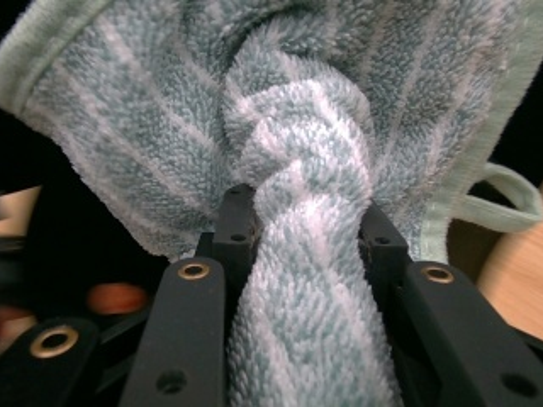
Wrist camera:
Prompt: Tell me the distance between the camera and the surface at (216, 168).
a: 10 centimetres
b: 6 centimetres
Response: a

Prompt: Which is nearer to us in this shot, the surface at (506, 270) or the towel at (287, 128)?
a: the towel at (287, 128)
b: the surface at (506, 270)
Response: a

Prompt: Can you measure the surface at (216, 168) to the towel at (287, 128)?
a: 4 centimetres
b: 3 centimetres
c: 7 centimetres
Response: b

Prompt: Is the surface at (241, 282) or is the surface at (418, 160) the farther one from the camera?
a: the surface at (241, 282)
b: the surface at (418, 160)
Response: b

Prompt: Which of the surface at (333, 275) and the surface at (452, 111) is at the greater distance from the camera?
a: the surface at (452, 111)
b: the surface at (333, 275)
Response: a

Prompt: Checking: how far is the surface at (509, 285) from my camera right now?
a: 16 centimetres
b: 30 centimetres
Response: b

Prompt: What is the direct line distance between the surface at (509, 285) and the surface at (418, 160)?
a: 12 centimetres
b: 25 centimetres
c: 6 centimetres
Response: b

